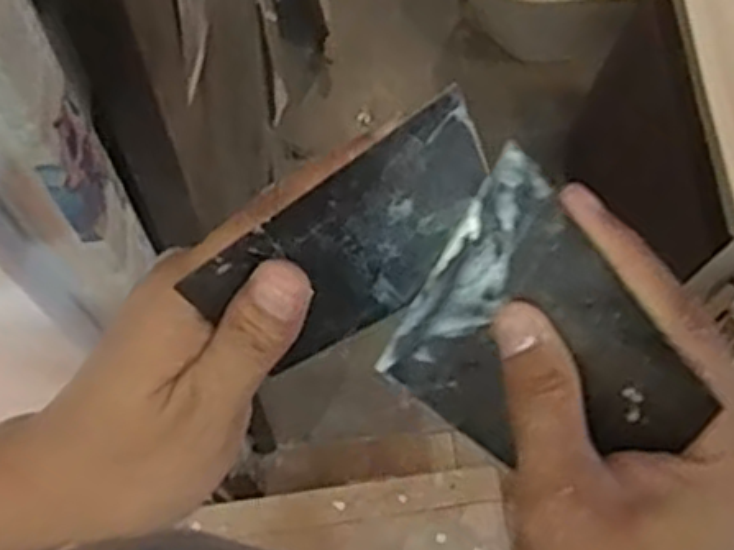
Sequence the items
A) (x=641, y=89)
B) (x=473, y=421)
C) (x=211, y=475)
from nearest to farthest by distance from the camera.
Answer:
(x=211, y=475) < (x=473, y=421) < (x=641, y=89)

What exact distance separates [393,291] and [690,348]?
103 millimetres

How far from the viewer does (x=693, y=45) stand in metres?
1.77

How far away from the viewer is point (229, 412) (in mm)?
309

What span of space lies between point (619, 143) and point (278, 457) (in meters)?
0.99

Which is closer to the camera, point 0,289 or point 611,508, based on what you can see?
point 611,508

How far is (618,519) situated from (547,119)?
2133 mm

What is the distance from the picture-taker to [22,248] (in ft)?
2.07

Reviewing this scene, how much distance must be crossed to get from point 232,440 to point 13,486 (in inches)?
2.91

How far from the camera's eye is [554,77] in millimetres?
2339

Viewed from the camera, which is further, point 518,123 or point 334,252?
point 518,123

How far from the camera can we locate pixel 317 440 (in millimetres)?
2192

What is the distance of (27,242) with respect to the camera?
0.64 meters

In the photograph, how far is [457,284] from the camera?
34.6cm

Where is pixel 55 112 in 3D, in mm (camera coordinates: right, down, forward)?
(-167, -87, 529)

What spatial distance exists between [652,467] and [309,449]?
1.94 meters

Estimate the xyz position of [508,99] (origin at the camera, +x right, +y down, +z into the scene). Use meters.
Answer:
(0.342, -0.426, 2.432)

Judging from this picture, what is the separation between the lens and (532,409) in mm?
312

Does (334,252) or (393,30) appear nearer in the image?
(334,252)

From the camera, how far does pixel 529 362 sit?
0.32 m

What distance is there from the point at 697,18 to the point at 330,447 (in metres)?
1.14

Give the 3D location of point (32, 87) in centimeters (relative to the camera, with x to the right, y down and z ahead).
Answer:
(-16.7, -9.3, 49.2)

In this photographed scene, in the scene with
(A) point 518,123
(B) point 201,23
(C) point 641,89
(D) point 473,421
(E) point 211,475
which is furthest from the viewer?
(A) point 518,123
